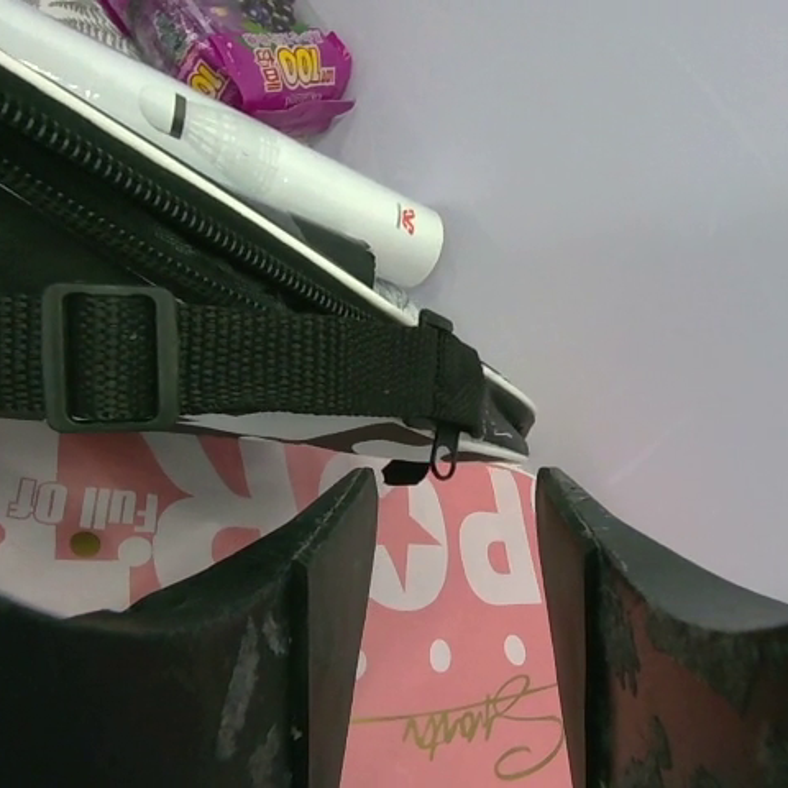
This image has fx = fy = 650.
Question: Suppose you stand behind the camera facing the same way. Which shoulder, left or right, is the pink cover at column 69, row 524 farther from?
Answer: right

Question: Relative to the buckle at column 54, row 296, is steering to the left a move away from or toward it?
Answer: toward

